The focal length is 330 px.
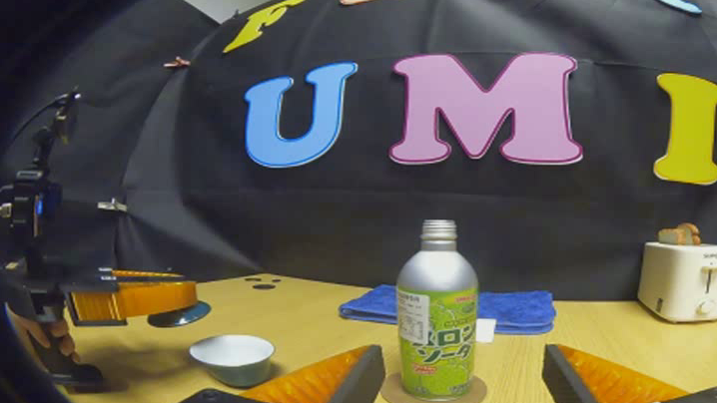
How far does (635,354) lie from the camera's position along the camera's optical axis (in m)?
0.227

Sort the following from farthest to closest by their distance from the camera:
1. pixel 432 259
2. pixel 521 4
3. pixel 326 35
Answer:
pixel 326 35 > pixel 521 4 > pixel 432 259

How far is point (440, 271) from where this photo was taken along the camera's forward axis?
8.95 inches

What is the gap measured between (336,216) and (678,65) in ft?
2.753

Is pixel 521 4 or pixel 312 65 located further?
pixel 312 65

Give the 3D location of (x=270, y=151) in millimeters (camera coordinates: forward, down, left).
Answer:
(746, -138, 221)

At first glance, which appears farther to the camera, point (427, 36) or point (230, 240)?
point (230, 240)

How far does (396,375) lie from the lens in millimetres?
294

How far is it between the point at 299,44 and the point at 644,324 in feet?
3.198

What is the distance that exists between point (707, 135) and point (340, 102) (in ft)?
2.531

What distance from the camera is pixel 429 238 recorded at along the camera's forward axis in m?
0.241

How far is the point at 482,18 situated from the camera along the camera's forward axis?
54.1 cm

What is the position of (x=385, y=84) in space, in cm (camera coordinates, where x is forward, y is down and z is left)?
(64.1, -28.4, -4.2)

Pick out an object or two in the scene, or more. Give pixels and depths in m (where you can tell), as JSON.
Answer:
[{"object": "folded blue terry towel", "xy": [518, 313], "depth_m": 0.414}, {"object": "white toaster", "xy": [686, 280], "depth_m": 0.254}, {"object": "dark lid", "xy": [179, 314]}, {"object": "white teacup", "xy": [232, 358], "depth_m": 0.307}]

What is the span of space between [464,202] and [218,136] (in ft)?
2.319

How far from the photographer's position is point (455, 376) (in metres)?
0.227

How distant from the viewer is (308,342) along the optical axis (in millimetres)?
400

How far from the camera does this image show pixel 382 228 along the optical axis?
0.671 m
